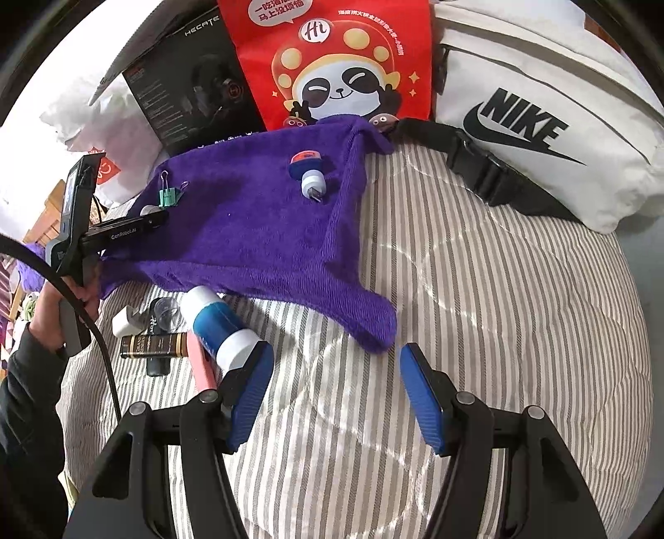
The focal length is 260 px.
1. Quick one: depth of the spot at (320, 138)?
10.5 in
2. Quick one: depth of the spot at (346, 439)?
5.6 in
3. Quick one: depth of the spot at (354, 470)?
5.1 in
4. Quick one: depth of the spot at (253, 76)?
9.1 in
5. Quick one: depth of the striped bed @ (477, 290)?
6.9 in
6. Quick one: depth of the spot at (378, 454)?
5.2 in
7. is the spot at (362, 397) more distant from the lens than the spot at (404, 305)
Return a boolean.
false
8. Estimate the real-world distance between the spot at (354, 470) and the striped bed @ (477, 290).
6.1 in
